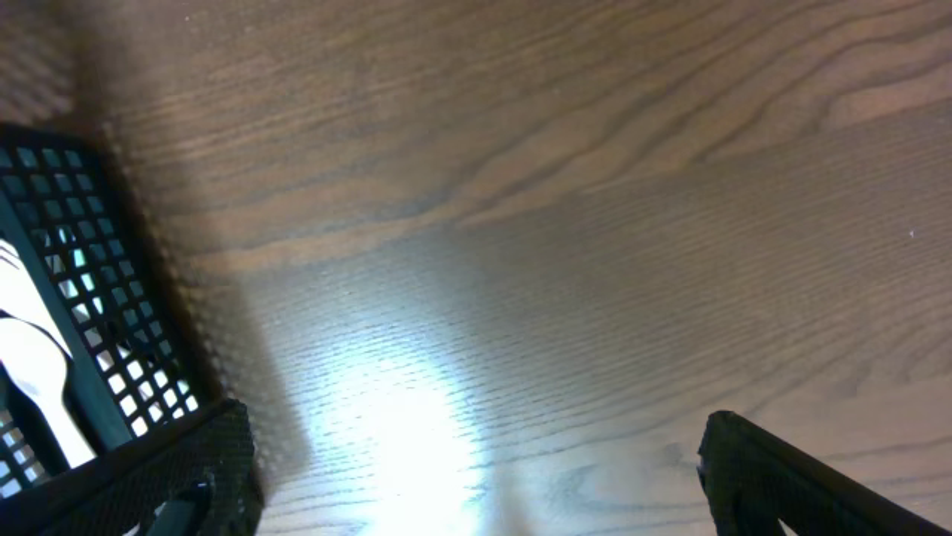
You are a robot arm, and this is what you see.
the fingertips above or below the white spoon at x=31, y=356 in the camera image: Below.
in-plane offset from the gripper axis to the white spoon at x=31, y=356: Left by 26.4 cm and down by 9.7 cm.
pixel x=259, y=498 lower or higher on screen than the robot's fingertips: Lower.
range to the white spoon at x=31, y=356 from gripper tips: 32.6 cm.
